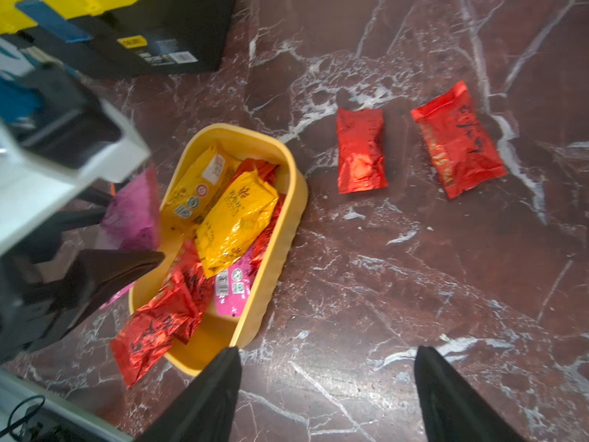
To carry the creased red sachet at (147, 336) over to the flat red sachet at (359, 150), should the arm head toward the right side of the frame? Yes.
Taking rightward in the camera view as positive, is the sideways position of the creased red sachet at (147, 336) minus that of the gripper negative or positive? Negative.
